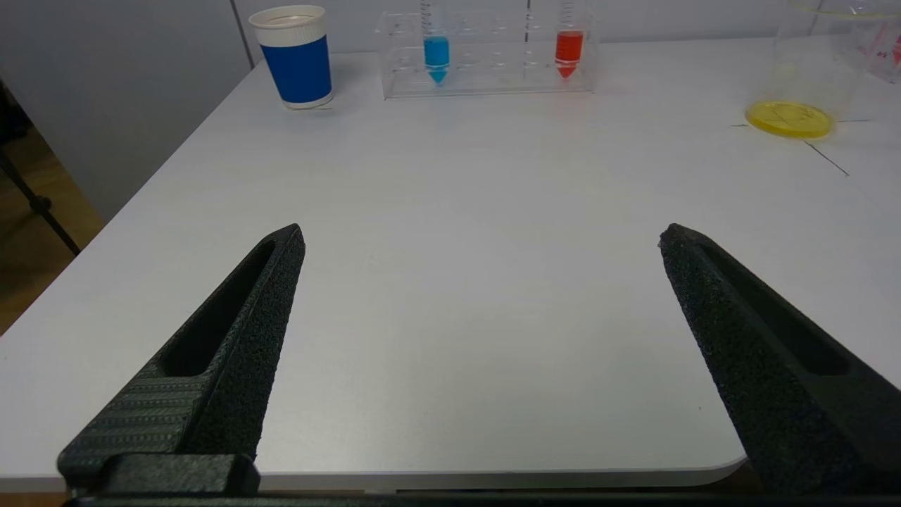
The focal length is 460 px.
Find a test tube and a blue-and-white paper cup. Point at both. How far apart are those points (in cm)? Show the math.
Test tube: at (436, 46), depth ≈ 50.5 cm
Blue-and-white paper cup: at (289, 27), depth ≈ 45.6 cm
Difference in the image plane ≈ 14.8 cm
Depth difference = 50.5 − 45.6 = 4.9 cm
Straight-line distance = √(difference in the image plane² + depth difference²) = √(14.8² + 4.9²) = 15.6 cm
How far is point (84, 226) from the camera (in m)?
1.701
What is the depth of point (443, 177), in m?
0.398
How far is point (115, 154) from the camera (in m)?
0.836
